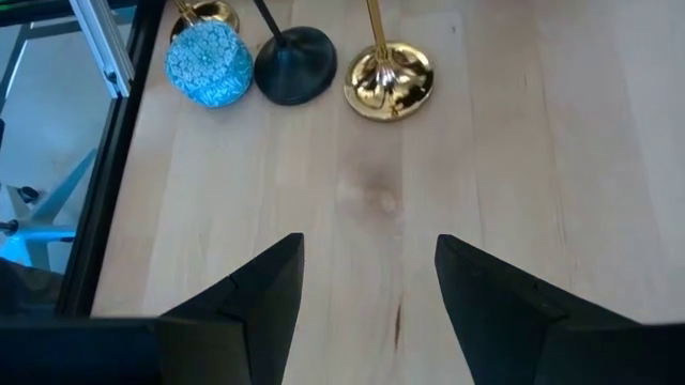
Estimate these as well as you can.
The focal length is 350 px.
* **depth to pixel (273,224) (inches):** 10
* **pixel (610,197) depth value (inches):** 8
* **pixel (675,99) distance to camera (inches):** 8
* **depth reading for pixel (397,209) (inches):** 9
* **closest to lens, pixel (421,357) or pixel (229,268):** pixel (421,357)
